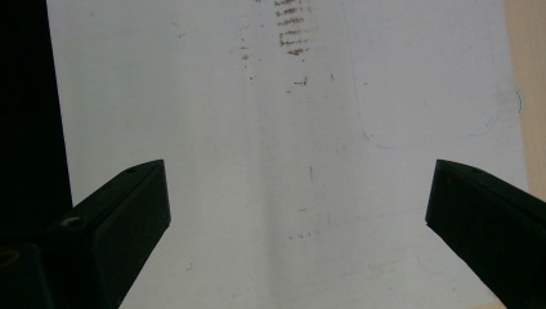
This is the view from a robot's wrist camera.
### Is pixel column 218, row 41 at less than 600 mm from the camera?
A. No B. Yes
B

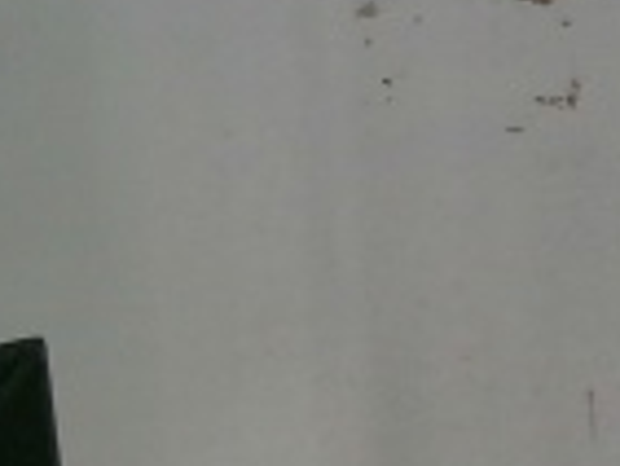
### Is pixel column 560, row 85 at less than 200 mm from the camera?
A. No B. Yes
A

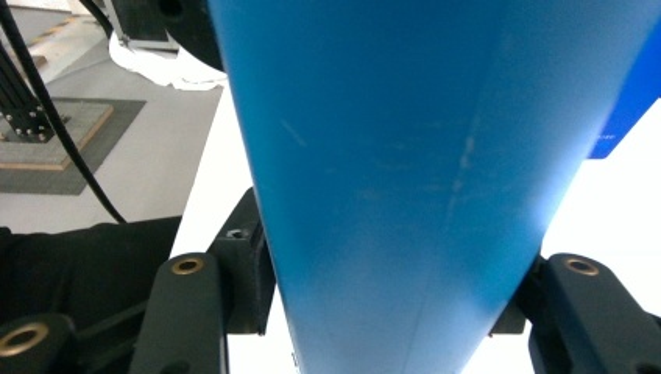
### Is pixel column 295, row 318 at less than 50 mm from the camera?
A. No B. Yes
A

